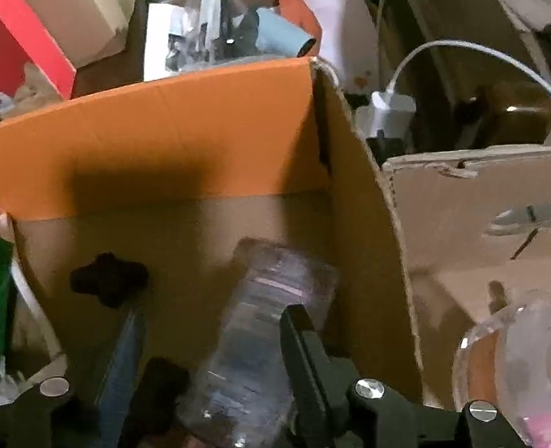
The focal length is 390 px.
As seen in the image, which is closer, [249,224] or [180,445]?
[180,445]

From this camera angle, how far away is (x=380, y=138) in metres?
0.435

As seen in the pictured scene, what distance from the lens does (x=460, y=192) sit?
0.600 feet

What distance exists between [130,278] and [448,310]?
216mm

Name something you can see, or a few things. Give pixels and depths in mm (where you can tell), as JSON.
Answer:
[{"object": "clear plastic bottle", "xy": [253, 349]}, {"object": "open cardboard box", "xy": [157, 132], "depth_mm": 185}]

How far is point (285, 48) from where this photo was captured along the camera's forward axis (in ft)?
1.643

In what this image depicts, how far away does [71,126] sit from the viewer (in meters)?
0.175

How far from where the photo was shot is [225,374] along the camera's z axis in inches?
6.31

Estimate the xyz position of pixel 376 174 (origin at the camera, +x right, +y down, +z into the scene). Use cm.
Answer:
(3.4, -1.6, 12.7)

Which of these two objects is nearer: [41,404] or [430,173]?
[41,404]

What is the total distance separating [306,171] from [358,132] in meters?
0.078

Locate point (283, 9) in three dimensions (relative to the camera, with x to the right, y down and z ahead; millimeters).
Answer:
(23, -324, 536)

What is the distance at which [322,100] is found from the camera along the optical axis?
16.9 cm

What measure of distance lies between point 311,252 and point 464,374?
12.6cm

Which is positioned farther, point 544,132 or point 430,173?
point 544,132

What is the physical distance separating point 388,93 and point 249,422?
1.240 feet

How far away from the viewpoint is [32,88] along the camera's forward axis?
511 mm

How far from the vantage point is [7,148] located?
0.182 meters
